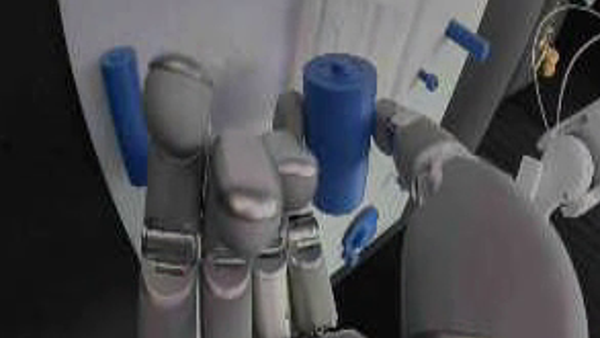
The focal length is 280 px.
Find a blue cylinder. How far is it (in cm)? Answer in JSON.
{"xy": [119, 74], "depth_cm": 7.9}
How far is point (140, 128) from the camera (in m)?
0.10
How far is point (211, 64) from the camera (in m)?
0.12
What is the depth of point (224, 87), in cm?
13.4
